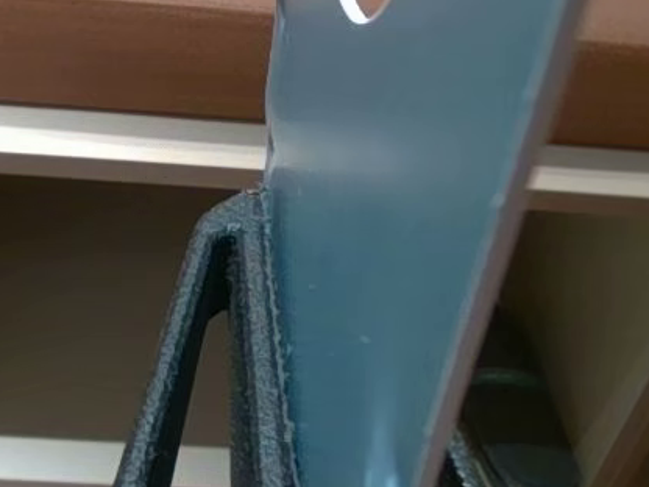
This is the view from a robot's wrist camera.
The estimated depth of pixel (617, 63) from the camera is 748 mm.
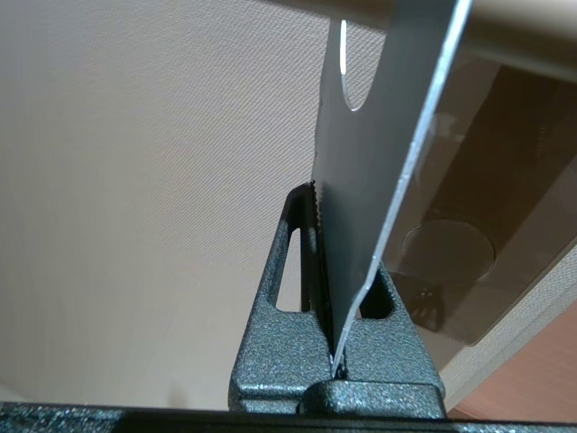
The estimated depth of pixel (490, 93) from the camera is 130 mm.
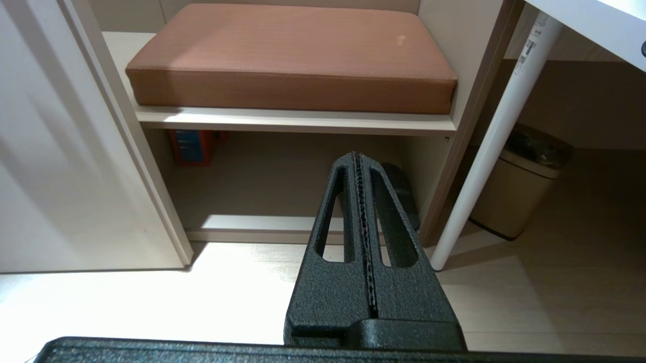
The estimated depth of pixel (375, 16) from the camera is 926 mm.
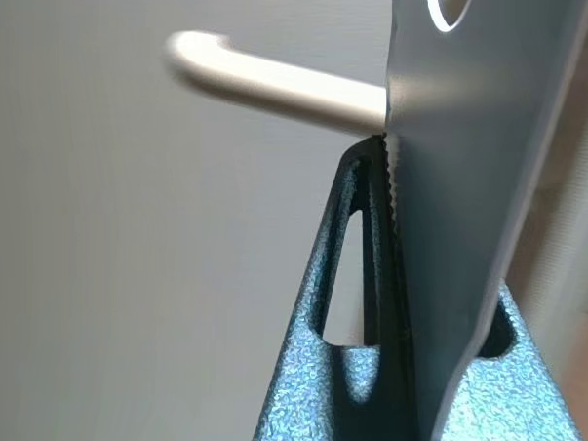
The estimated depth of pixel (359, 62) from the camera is 284 mm.
